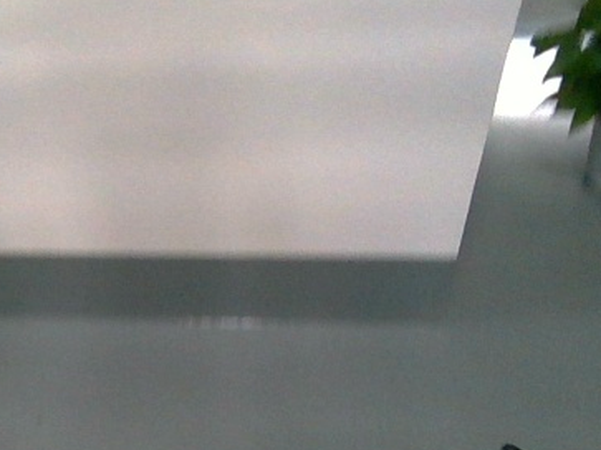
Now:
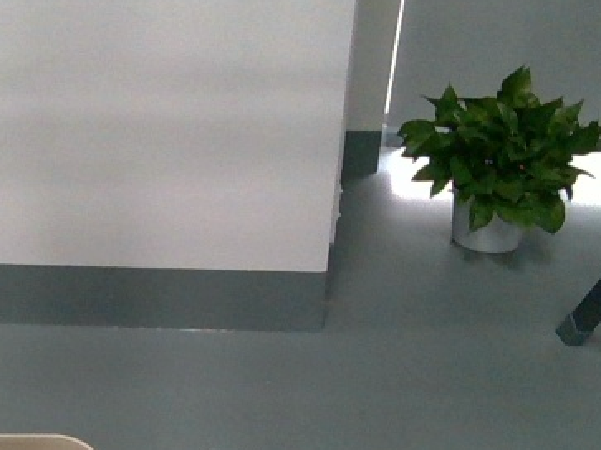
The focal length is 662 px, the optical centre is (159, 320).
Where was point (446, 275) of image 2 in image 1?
[586, 235]
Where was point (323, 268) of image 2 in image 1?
[454, 250]
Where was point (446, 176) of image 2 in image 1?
[595, 105]
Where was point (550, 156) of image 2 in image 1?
out of view
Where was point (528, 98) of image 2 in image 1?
out of view
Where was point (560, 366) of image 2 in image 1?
out of view
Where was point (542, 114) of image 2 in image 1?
out of view
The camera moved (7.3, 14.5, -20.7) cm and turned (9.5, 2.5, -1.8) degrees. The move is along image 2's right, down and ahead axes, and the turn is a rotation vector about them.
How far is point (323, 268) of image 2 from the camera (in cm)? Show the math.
In image 1: (454, 250)
Lens distortion: small
With the camera's turn undone = (454, 250) rotated by (-9.5, -2.5, 1.8) degrees = (420, 369)
Disparity in y = 369 − 268 = 101 px
Pixels from centre = 369 − 320 = 49 px
Depth = (focal length × move down − pixels from centre × move ahead) ÷ disparity = (662 × 14.5 − 49 × (-20.7)) ÷ 101 = (9599 − (-1014.3)) ÷ 101 = 10613.3 ÷ 101 = 105.1 cm
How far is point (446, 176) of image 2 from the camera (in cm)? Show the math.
In image 1: (595, 105)
Lens distortion: too large to triangulate
Depth by eye ≈ 128.2 cm
